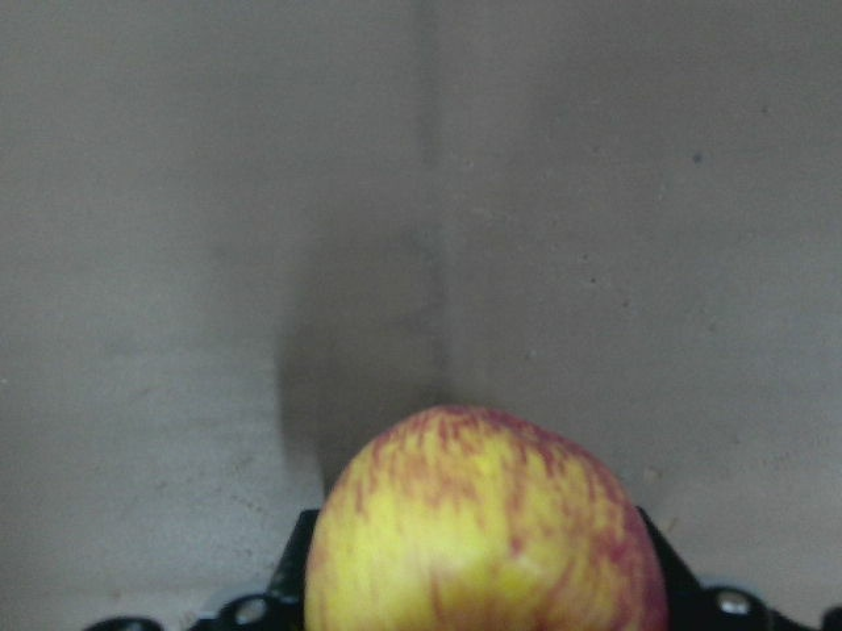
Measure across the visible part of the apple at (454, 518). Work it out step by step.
Actual size ≈ 6.5 cm
Endpoints: (319, 518), (641, 518)
Apparent size = 641 − 319 = 322 px
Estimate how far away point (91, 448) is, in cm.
15.1
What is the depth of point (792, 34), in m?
0.14
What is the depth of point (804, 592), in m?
0.16
